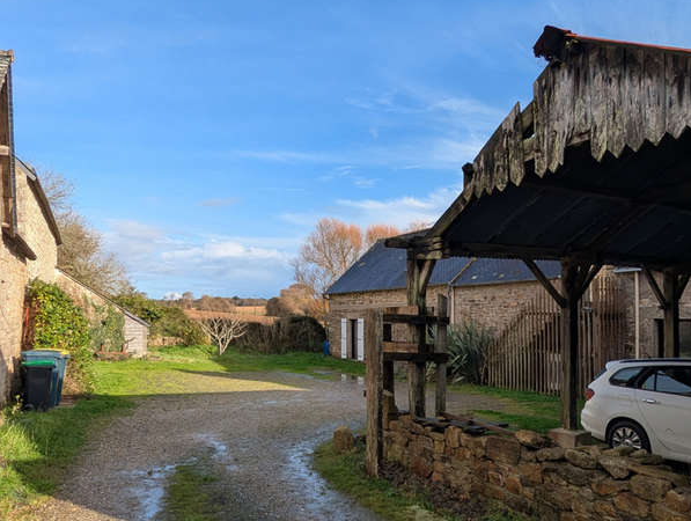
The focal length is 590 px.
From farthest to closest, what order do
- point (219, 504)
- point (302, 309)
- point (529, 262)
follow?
point (302, 309) > point (529, 262) > point (219, 504)

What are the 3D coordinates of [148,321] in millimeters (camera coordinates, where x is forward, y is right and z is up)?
(29079, -9351, -3010)

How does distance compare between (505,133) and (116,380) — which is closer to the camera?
(505,133)

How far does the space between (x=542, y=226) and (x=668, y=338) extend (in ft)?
11.7

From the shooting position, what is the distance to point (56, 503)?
243 inches

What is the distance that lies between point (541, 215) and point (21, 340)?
11.7 metres

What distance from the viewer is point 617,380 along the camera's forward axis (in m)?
7.24

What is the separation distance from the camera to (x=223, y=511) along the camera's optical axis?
5.99 m

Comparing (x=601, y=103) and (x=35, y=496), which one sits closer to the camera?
(x=601, y=103)

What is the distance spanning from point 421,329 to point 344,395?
26.1ft

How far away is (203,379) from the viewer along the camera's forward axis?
18939 millimetres

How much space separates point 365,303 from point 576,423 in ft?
55.4

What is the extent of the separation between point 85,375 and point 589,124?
13.3 m

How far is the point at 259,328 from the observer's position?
30.5 meters

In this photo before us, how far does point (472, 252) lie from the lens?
759cm

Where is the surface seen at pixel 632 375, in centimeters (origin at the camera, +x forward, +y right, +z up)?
(710, 363, -146)

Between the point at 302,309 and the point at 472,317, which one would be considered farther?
the point at 302,309

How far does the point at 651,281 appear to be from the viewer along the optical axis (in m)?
8.90

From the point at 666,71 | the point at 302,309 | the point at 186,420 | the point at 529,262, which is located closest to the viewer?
the point at 666,71

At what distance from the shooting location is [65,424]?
10036mm

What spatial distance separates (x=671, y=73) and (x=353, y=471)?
5647mm

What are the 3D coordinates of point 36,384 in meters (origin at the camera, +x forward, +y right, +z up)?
(11.39, -5.73, -2.36)

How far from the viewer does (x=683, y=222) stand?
7.78 m
